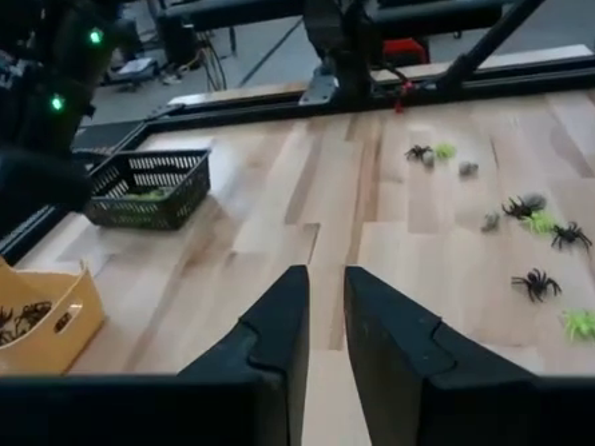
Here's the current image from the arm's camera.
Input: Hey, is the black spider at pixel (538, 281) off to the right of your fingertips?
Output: Yes
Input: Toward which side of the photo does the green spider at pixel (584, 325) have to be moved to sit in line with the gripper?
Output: Left
